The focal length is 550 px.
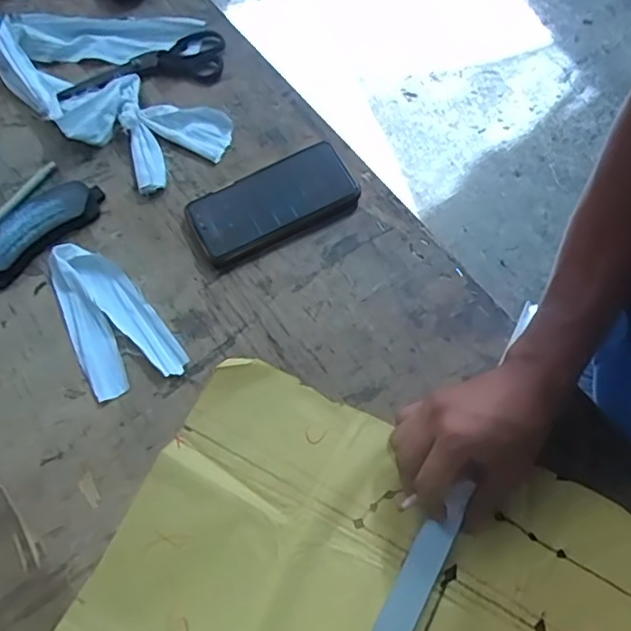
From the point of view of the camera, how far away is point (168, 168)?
0.606 meters

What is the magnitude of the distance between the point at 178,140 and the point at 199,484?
0.366 m

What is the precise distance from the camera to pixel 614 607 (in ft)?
1.326

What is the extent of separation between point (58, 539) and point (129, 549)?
62mm

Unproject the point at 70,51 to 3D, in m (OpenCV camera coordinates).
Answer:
(-0.290, -0.314, 0.679)

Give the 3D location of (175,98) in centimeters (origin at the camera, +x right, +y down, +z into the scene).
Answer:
(-15.4, -24.3, 63.0)

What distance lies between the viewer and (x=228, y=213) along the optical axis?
56.2 centimetres

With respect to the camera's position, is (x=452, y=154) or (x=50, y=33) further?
(x=452, y=154)

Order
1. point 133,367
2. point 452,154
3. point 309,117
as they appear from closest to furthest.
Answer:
point 133,367, point 309,117, point 452,154

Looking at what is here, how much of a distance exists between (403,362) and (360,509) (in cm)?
13.2

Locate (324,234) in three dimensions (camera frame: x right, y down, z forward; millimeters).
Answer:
(10, -81, 555)

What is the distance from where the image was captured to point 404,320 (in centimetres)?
51.3

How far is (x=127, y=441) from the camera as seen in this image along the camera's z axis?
49.3 centimetres

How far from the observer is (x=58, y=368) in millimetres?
527

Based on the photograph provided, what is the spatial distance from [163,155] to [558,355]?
448 millimetres

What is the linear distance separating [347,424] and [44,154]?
446mm

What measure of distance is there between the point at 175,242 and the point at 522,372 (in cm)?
35.5

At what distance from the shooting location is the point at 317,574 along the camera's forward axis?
1.422 feet

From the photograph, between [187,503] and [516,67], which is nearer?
[187,503]

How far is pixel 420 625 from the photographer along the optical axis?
412 millimetres

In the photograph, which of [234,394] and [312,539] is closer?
[312,539]

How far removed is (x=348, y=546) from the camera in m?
0.439

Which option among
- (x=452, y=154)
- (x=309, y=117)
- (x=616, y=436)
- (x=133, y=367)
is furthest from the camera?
(x=452, y=154)
